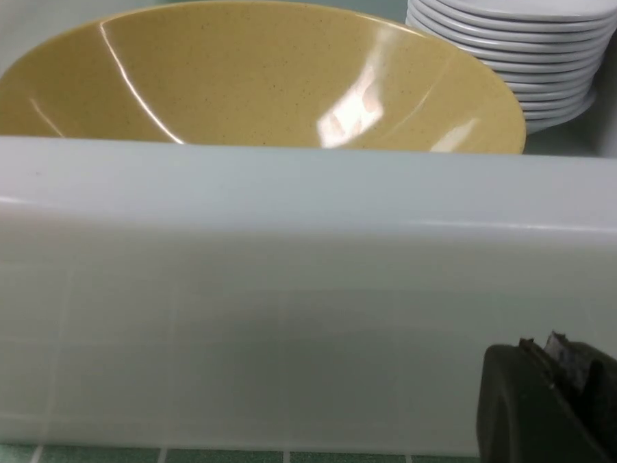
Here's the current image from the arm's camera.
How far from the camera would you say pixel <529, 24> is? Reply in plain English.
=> Pixel <529, 24> has a depth from the camera of 0.363 metres.
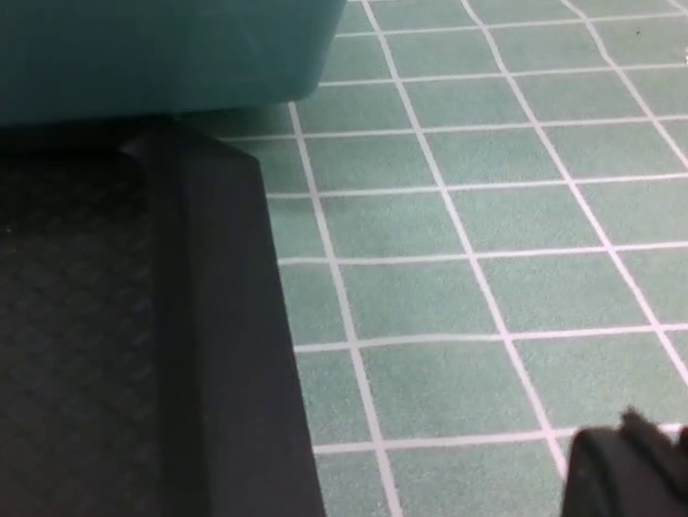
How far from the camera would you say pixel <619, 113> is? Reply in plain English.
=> Pixel <619, 113> has a depth from the camera of 0.437 metres.
